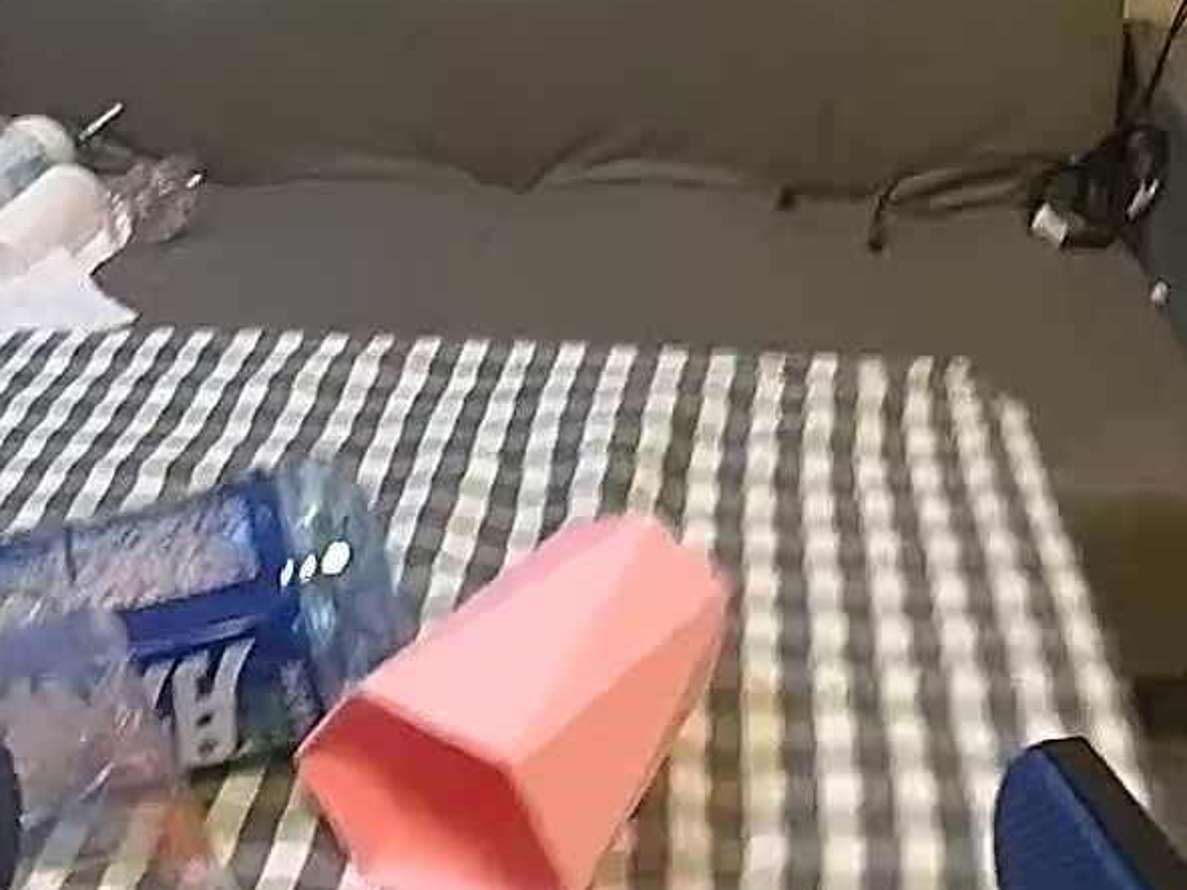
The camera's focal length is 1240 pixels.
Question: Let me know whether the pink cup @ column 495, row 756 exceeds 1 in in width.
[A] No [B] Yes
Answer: B

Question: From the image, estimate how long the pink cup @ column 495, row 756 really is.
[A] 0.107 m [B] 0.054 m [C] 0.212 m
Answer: A

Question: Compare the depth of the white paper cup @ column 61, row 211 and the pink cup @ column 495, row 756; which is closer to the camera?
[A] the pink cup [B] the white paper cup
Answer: A

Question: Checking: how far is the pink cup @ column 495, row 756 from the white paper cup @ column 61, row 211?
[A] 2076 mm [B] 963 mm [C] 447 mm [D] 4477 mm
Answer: B

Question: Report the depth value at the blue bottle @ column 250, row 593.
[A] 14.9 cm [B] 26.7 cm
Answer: B

